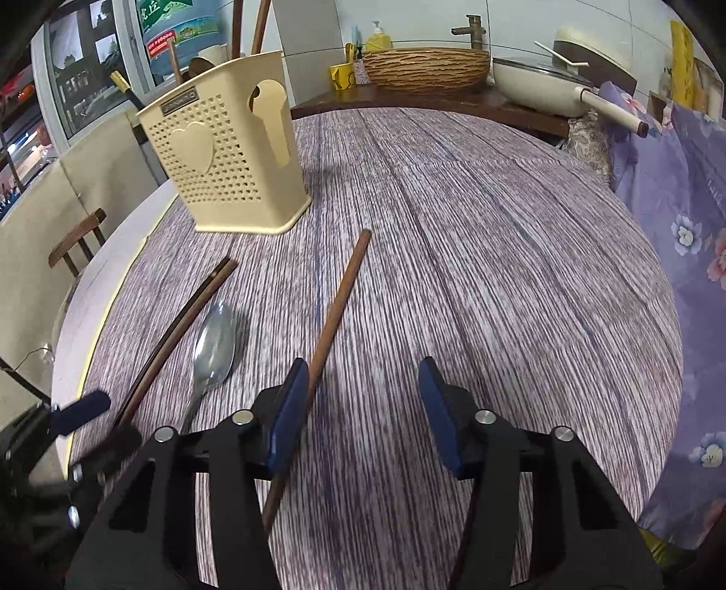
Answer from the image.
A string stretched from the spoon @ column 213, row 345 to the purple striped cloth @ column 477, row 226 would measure 20.8 cm.
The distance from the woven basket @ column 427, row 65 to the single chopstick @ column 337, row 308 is 67.6 cm.
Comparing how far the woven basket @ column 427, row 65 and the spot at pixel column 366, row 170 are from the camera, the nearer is the spot at pixel column 366, row 170.
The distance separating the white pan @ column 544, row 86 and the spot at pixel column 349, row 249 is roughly 61.9 cm.
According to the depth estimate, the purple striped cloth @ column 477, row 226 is 20.9 cm from the camera.
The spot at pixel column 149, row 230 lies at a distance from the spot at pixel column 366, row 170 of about 31.0 cm.
